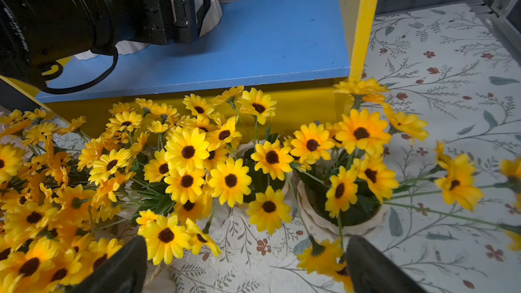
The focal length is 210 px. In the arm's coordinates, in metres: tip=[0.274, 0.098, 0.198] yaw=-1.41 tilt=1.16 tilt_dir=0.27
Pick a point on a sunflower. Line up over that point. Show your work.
Sunflower: pixel (166, 236)
Going straight down, the gripper lands at: (292, 287)
Error right in the image ≈ -0.084 m
Error up in the image ≈ 0.022 m
Image right, in the arm's axes = (cos(yaw), sin(yaw)) = (cos(-1.41), sin(-1.41)) = (0.160, -0.987)
Image up, in the arm's axes = (-sin(yaw), cos(yaw)) = (0.987, 0.160)
Move = error right · image right + error up · image up = -0.084 · (0.160, -0.987) + 0.022 · (0.987, 0.160) = (0.008, 0.086) m
Target = tip + move = (0.274, 0.098) + (0.008, 0.086) = (0.282, 0.184) m
Distance to move = √(0.008² + 0.086²) = 0.086 m
Already lined up (within 0.02 m)? 0.086 ≥ 0.02, so no
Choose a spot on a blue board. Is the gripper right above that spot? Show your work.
Blue board: pixel (276, 39)
Going straight down, the gripper lands at: (292, 287)
Error right in the image ≈ 0.022 m, ignoring height (the point only appears left of the landing spot because of the viewpoint)
Error up in the image ≈ 0.230 m
Image right, in the arm's axes = (cos(yaw), sin(yaw)) = (cos(-1.41), sin(-1.41)) = (0.160, -0.987)
Image up, in the arm's axes = (-sin(yaw), cos(yaw)) = (0.987, 0.160)
Move = error right · image right + error up · image up = 0.022 · (0.160, -0.987) + 0.230 · (0.987, 0.160) = (0.231, 0.015) m
Target = tip + move = (0.274, 0.098) + (0.231, 0.015) = (0.505, 0.113) m
Distance to move = √(0.231² + 0.015²) = 0.231 m
Lined up (within 0.02 m)? 0.231 ≥ 0.02, so no
